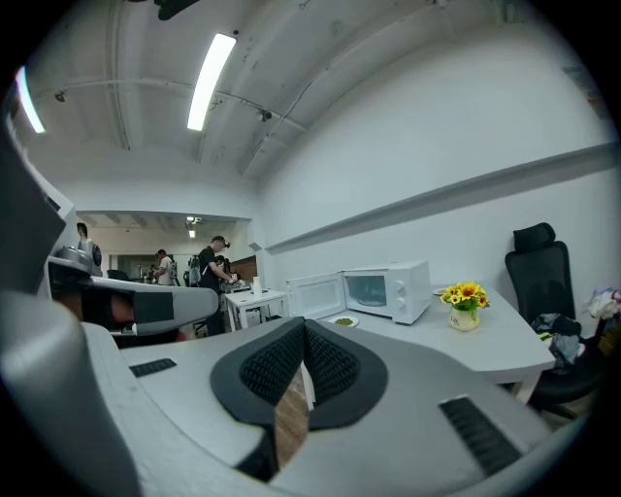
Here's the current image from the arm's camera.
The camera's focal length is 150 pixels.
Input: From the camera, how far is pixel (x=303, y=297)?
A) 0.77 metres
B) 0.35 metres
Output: A)
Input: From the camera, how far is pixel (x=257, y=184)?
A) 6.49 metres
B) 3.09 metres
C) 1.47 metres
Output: B)
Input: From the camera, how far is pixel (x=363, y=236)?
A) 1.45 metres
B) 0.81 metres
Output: A)
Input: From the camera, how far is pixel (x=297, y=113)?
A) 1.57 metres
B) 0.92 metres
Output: A)
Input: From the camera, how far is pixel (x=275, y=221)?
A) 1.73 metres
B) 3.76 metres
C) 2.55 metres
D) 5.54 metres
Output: C)
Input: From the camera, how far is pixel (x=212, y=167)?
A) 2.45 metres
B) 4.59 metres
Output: A)
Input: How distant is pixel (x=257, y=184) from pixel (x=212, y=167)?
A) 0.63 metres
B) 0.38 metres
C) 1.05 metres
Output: C)
